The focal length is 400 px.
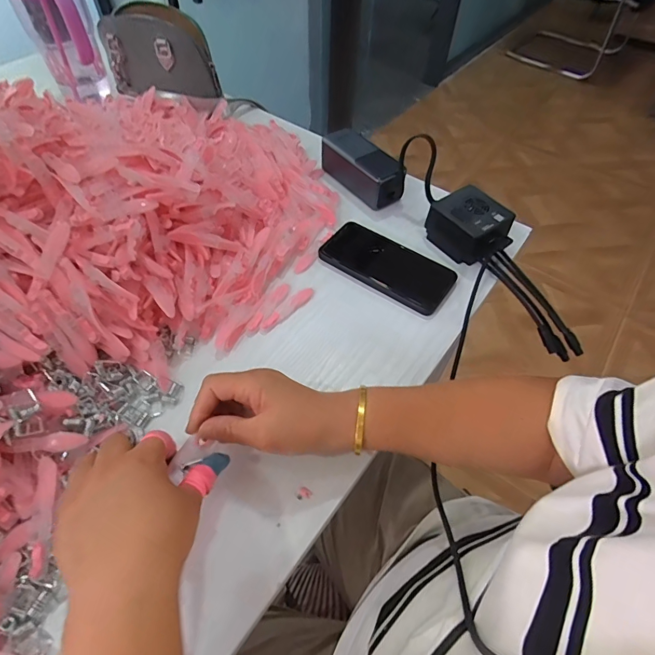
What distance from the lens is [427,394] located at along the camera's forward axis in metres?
0.343

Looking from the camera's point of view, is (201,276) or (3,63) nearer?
(201,276)

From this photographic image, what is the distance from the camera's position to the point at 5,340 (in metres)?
0.342

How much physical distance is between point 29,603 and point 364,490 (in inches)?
13.06

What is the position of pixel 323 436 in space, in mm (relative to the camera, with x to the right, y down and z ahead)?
(-3, 84, 310)

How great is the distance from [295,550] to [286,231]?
0.366 m

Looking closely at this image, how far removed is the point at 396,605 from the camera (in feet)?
1.070

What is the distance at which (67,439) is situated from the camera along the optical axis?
341 millimetres

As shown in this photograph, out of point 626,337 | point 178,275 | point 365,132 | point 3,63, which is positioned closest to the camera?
point 178,275

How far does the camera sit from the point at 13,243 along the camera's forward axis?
37.1 cm

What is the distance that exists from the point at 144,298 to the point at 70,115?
8.71 inches

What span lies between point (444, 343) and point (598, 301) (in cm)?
148.0

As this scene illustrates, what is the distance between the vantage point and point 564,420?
31.4 cm

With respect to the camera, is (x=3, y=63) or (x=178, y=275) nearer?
(x=178, y=275)

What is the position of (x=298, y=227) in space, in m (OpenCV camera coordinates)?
(-0.037, -0.128, 0.516)

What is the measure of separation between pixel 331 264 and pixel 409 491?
0.924ft

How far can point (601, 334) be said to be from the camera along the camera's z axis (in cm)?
150.8

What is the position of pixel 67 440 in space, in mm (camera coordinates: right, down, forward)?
(-220, 95, 340)

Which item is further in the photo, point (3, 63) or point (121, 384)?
point (3, 63)

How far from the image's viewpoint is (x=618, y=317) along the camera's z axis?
1539 mm

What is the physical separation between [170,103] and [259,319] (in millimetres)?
414

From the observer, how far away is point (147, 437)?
0.943 ft

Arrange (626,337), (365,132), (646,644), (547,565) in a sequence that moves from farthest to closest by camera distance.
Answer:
(365,132), (626,337), (547,565), (646,644)
